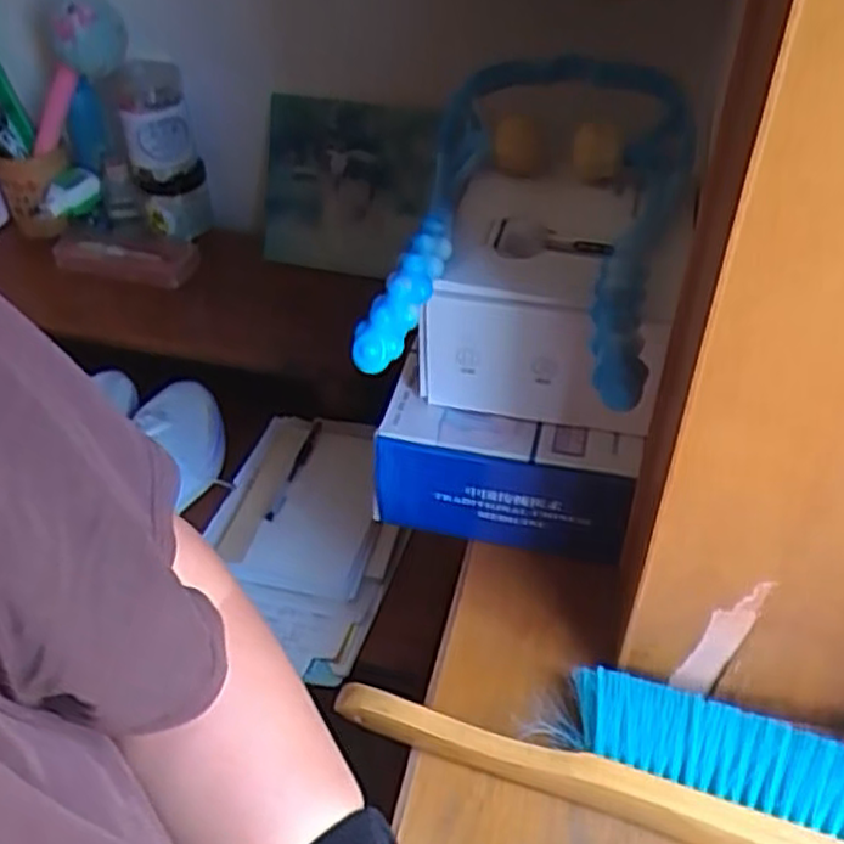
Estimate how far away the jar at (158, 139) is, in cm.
107.1
